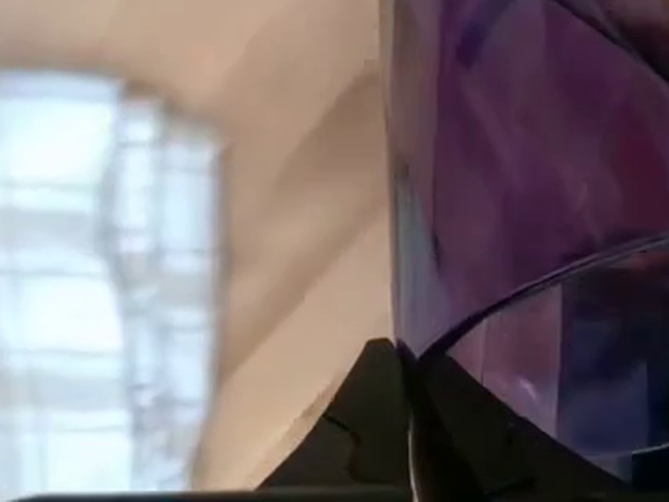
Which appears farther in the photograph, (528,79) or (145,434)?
(145,434)

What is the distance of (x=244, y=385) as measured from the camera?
32.0cm

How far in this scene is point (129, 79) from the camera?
277 mm

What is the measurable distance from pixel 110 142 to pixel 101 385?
0.11m

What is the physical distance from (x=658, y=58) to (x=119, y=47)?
23.6cm

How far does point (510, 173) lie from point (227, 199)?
0.703 ft

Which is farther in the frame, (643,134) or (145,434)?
(145,434)

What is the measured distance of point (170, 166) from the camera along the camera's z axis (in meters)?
0.27

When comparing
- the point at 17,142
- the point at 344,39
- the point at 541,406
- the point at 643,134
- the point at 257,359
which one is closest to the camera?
the point at 643,134

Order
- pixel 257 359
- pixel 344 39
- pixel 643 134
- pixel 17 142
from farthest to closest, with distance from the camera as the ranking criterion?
1. pixel 257 359
2. pixel 344 39
3. pixel 17 142
4. pixel 643 134

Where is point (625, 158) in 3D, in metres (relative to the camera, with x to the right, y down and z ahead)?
(0.043, -0.014, 0.088)

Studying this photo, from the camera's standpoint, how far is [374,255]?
311 mm

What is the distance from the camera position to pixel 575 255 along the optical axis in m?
0.08

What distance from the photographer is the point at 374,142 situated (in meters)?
0.30

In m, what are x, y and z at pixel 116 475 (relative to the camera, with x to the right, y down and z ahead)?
(-0.107, 0.110, 0.298)

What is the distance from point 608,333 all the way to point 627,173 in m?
0.06

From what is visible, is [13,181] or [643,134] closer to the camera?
[643,134]

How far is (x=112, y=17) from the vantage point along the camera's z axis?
0.27 meters

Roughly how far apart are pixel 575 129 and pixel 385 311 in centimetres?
23.0

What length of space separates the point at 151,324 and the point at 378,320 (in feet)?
0.37

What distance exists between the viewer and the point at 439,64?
0.399 feet

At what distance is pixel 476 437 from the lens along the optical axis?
0.07 metres

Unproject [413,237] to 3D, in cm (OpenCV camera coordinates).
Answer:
(1.4, -0.2, 10.7)
